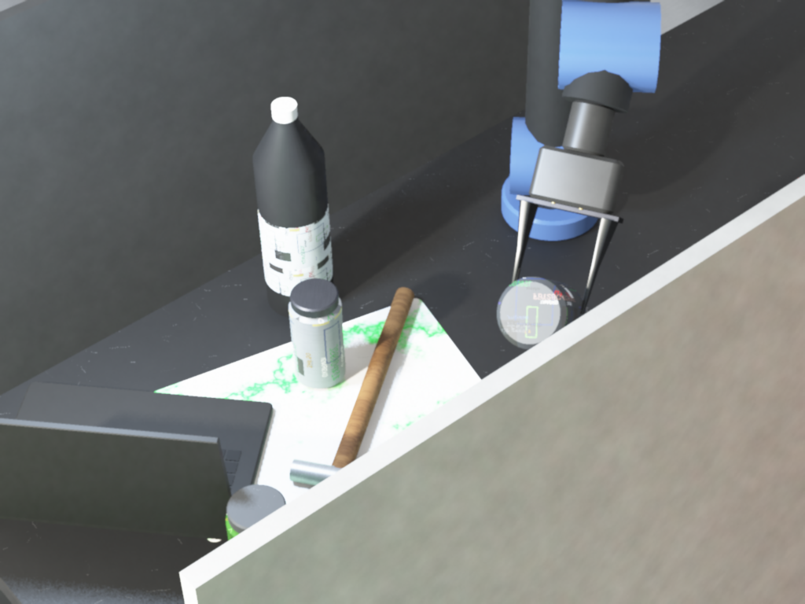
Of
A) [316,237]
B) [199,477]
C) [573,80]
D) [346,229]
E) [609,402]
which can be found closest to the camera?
[609,402]

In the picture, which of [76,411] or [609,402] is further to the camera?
[76,411]

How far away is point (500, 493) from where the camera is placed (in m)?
1.465

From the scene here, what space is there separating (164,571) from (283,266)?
1.420ft

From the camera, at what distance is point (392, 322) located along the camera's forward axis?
210.2 centimetres

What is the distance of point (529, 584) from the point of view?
160.1cm

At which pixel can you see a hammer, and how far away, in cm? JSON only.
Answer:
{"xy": [363, 398], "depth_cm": 200.8}

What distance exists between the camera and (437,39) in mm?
2719

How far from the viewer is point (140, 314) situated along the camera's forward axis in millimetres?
2600

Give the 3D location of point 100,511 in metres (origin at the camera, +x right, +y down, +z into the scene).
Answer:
(-0.342, 0.237, 1.871)

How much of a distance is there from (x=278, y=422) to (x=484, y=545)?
0.570m

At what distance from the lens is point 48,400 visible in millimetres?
2035

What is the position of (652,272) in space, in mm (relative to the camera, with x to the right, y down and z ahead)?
(223, -26, 1473)

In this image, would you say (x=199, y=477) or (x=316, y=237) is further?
(x=316, y=237)

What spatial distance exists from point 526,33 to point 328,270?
90.6 centimetres

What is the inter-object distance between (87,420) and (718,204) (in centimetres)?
91.1

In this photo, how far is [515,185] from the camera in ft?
7.234

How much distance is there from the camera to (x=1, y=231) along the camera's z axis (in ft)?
7.615

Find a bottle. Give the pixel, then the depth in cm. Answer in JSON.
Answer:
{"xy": [292, 205], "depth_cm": 201.6}
